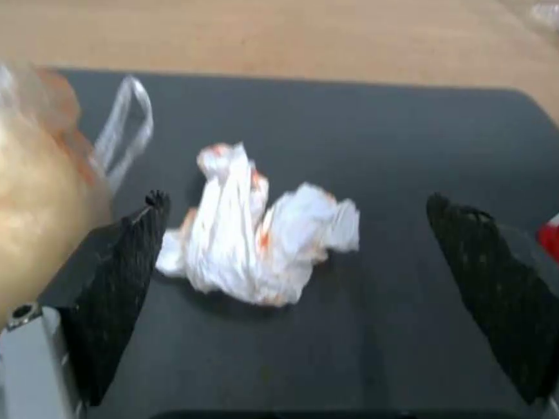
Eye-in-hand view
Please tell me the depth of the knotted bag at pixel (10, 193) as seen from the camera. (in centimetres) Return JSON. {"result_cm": 10.9}
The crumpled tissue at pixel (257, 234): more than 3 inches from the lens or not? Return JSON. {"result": true}
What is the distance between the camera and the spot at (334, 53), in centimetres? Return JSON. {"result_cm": 30.6}
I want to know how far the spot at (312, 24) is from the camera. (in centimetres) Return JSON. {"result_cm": 33.9}
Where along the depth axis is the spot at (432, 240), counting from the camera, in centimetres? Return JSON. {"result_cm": 19.1}
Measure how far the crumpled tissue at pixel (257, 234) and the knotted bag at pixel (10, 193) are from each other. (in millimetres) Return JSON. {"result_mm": 92}
